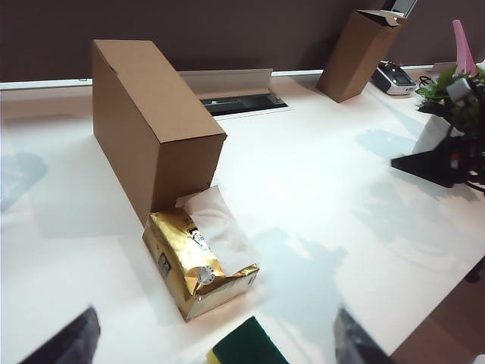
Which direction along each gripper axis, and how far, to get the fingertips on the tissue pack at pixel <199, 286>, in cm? 5.1 to the left, 22.4 down, 23.1 forward
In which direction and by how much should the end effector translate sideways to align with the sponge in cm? 0.6 to the right
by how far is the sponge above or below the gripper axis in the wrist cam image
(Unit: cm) 28.2 down
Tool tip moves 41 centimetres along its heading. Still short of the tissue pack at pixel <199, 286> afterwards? no
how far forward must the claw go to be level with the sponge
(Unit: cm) 19.6
